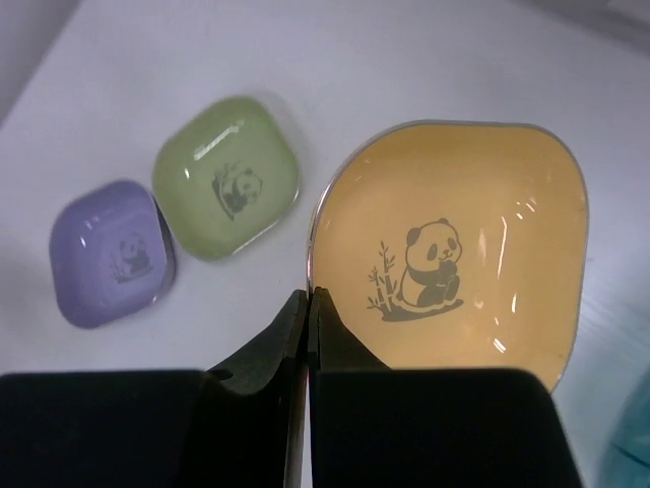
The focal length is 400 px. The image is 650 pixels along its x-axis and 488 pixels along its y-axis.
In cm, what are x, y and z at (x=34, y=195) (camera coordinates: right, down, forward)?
(-35.4, -6.2, 47.9)

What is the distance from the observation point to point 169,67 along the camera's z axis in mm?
445

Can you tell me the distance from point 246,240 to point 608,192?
0.311 m

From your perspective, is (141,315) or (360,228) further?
(141,315)

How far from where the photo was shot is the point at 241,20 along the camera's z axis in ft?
1.399

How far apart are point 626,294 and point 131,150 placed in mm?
489

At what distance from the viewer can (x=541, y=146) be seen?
0.588 feet

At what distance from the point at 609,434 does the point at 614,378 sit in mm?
41

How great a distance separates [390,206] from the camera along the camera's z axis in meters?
0.170

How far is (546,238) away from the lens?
18.5cm

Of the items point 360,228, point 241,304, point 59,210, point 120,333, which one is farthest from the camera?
point 59,210

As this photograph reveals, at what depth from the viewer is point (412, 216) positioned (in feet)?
0.565

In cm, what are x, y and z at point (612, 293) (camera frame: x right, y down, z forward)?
(21.8, 3.5, 30.3)

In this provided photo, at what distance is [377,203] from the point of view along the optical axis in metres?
0.168

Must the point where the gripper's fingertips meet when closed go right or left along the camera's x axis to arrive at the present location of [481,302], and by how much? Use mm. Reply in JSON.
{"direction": "right", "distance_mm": 76}

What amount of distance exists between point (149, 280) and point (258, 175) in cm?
15.8

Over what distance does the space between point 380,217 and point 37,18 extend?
0.609 m

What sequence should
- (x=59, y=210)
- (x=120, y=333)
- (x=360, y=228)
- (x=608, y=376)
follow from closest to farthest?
(x=360, y=228)
(x=608, y=376)
(x=120, y=333)
(x=59, y=210)

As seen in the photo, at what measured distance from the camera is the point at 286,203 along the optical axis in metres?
0.377

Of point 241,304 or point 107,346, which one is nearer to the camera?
point 241,304

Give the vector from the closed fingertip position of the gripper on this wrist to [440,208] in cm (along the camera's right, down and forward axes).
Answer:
(5.4, -3.6, 2.6)

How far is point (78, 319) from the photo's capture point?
42.3cm

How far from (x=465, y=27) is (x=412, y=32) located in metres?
0.047

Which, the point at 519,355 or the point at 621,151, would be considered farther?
the point at 621,151

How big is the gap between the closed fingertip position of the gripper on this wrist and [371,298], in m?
0.030

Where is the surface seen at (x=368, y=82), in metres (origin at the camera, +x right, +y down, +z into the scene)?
(0.039, -0.155, 0.378)

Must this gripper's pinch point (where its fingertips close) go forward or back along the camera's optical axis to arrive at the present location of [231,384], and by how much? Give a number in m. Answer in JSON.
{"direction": "back", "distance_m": 0.084}
